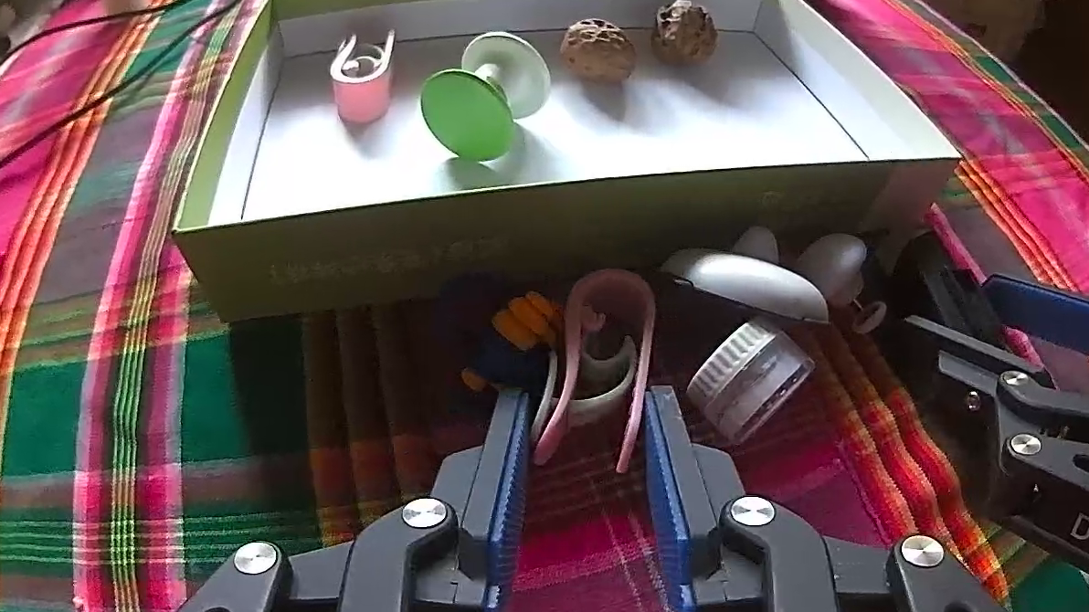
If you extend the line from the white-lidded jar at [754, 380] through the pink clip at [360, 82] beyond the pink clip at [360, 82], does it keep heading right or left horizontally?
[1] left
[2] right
1
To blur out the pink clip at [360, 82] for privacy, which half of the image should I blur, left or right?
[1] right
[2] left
2
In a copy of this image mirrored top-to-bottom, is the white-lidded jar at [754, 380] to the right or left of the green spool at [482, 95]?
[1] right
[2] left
1
